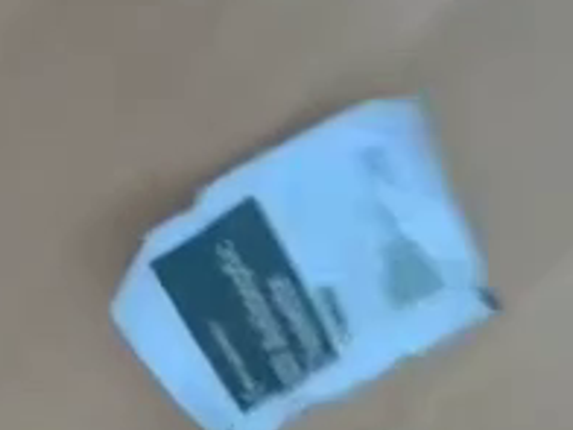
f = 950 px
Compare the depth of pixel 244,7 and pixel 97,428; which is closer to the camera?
pixel 244,7
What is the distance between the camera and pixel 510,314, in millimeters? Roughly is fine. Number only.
169
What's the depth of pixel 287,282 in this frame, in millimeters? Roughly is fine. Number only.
152
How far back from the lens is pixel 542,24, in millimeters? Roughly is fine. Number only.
149
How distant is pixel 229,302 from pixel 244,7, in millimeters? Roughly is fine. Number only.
45
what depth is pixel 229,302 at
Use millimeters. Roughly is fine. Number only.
150
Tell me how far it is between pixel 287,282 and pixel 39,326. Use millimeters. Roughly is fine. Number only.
40
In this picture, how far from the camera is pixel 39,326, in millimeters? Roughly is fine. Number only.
148
